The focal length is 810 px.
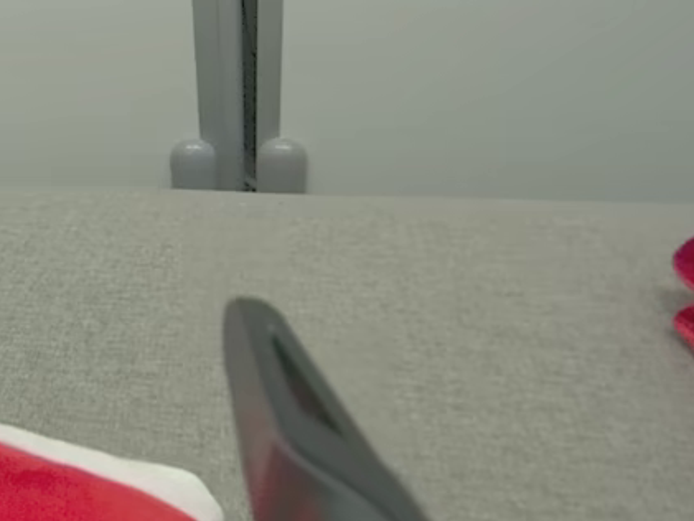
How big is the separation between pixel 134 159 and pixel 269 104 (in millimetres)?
121

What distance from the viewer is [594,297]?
32.2 centimetres

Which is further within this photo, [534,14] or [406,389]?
[534,14]

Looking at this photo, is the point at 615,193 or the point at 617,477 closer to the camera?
the point at 617,477

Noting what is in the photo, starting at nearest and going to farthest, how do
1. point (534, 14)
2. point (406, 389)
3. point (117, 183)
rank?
1. point (406, 389)
2. point (534, 14)
3. point (117, 183)

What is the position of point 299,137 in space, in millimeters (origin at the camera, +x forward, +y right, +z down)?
(671, -39, -99)

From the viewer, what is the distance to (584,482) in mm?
247

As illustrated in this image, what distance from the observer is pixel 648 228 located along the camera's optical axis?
37.3 cm

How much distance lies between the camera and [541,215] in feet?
1.24

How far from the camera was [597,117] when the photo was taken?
66.3 cm

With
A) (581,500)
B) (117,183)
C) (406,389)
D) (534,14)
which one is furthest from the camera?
(117,183)

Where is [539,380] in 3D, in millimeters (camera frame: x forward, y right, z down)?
(280, 56, 37)

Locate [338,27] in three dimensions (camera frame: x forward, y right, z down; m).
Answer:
(0.619, -0.008, -0.170)

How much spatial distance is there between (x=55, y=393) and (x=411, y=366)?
4.53 inches

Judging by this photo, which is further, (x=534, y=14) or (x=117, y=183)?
(x=117, y=183)

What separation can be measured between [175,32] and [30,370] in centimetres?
41.5

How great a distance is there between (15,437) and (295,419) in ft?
0.40

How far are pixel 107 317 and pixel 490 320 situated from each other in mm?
132

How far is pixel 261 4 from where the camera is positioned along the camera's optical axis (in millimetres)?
609

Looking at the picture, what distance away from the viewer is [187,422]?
0.25 m

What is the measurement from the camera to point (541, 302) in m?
0.32

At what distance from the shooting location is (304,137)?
2.202 ft
